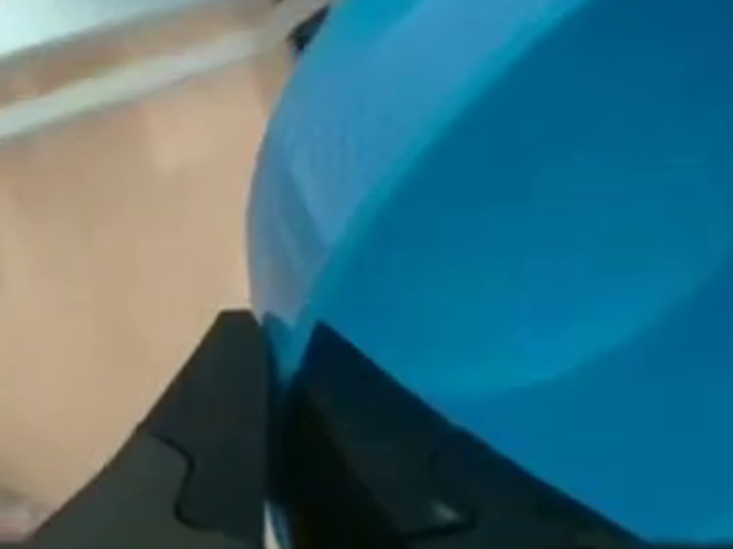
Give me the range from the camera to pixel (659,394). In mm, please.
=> roughly 171 mm
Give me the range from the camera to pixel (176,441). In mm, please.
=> roughly 70 mm
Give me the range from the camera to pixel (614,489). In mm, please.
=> roughly 165 mm
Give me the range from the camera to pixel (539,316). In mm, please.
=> roughly 166 mm
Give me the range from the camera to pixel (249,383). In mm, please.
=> roughly 83 mm
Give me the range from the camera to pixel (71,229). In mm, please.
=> roughly 434 mm
